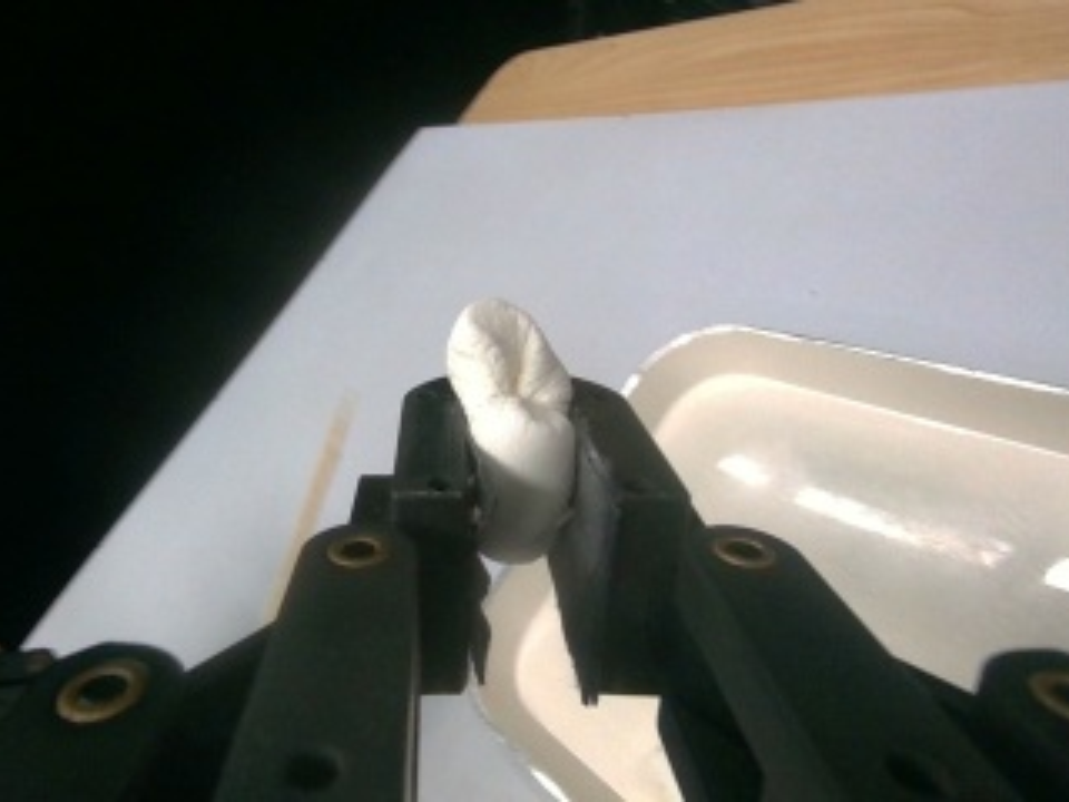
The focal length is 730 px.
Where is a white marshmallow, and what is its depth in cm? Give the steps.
Position in the image: (506, 379)
Edge pixels: (470, 438), (568, 419)
Span in the image = √((568 - 470)² + (438 - 419)²) = 100 px
Real span ≈ 1.3 cm
Distance = focal length · real span / span in the image = 730 · 1.3 / 100 = 9.5 cm
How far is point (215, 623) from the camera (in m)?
0.37
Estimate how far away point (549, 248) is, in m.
0.36
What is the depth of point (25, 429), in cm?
97.0
